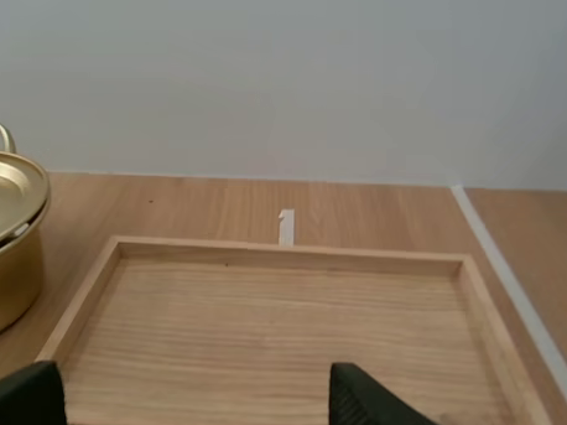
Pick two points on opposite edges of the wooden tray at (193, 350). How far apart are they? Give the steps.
Physical size ~ 26.2 cm
Edges: (45, 346), (526, 372)
Size in the image = sqrt((526 - 45)**2 + (372 - 346)**2) = 482 px
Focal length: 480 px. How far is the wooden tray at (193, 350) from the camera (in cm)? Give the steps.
Depth = focal length * physical size / size in the image = 480 * 26.2 / 482 = 26.1 cm
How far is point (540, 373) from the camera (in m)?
0.280
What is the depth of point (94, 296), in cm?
31.5
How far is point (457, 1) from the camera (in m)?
0.381
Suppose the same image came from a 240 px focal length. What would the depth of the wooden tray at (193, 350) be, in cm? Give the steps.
Depth = focal length * physical size / size in the image = 240 * 26.2 / 482 = 13.0 cm
